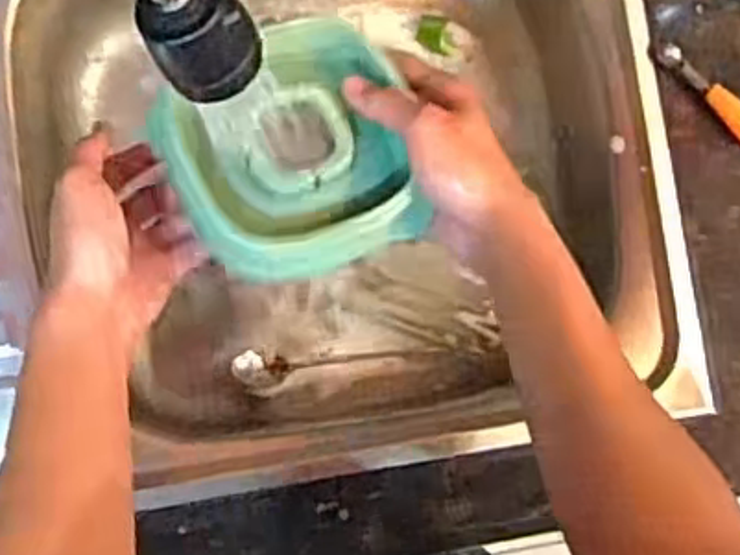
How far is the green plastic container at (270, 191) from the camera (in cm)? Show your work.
Endpoints: (260, 30), (374, 252)
Real size ≈ 13.6 cm
Size in pixels = √((374 - 260)² + (252 - 30)²) = 250 px
Focal length ≈ 1060 px
Distance from the camera = focal length · real size / size in pixels = 1060 · 13.6 / 250 = 57.7 cm
